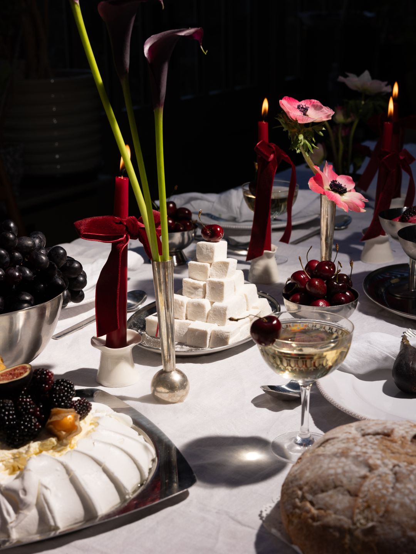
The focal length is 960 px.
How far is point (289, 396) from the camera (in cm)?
99.6
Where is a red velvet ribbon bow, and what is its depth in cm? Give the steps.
Location: (113, 261)
Edges: (101, 335), (119, 217)
Size in the image = sqrt((119 - 101)**2 + (335 - 217)**2) = 119 px
Real size ~ 12.7 cm
Distance = focal length * real size / size in the image = 960 * 12.7 / 119 = 102.5 cm
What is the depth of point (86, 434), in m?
0.86
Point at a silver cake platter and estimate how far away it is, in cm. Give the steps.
Location: (179, 346)
Edges: (128, 328), (279, 311)
Size in the image = sqrt((279 - 128)**2 + (328 - 311)**2) = 152 px
Real size ~ 18.1 cm
Distance = focal length * real size / size in the image = 960 * 18.1 / 152 = 114.3 cm
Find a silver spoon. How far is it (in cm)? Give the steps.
Location: (131, 307)
Edges: (52, 338), (146, 294)
Size in the image = sqrt((146 - 52)**2 + (338 - 294)**2) = 104 px
Real size ~ 13.5 cm
Distance = focal length * real size / size in the image = 960 * 13.5 / 104 = 124.6 cm
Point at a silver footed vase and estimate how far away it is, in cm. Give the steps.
Location: (168, 373)
Edges: (162, 261), (172, 403)
Size in the image = sqrt((172 - 162)**2 + (403 - 261)**2) = 142 px
Real size ~ 14.7 cm
Distance = focal length * real size / size in the image = 960 * 14.7 / 142 = 99.4 cm
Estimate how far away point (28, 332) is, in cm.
101.9
